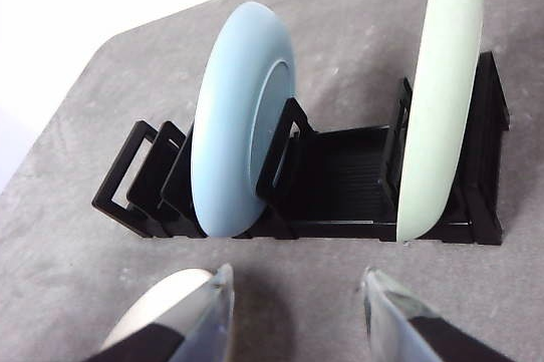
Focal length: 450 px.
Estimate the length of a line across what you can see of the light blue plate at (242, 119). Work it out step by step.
Physical span ≈ 18.5 cm
Edges: (209, 236), (269, 8)
Apparent span = √((269 - 209)² + (236 - 8)²) = 236 px
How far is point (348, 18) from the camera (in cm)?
59.3
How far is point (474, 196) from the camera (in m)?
0.290
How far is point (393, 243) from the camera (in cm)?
37.7
